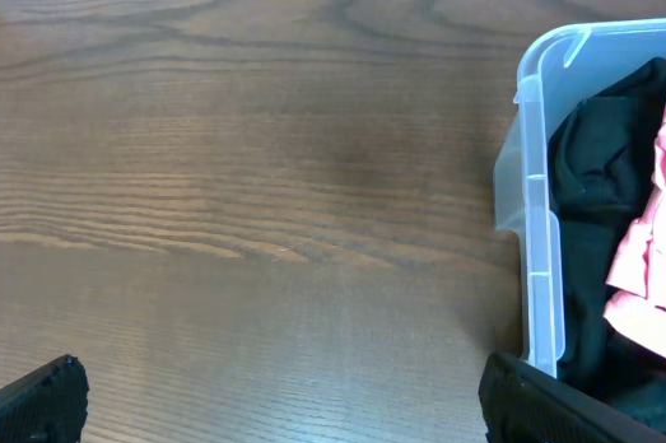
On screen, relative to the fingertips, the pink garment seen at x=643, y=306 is higher.
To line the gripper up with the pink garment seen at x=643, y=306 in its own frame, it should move 8.1 inches right and 2.6 inches down.
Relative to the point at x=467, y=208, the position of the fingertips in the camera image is lower.
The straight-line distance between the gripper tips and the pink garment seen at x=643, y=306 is 9.6 inches.
